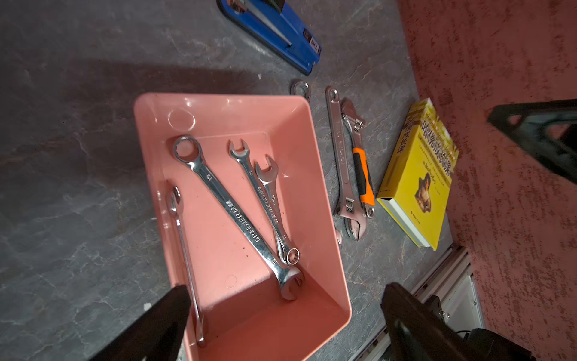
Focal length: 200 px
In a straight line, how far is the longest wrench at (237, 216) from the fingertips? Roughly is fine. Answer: 16 centimeters.
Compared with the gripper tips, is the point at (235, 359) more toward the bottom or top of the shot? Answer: Bottom.
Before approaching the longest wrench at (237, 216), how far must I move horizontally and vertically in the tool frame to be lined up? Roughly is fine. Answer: Left by 6 centimeters and down by 6 centimeters.
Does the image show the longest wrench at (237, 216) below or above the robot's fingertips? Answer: Above.
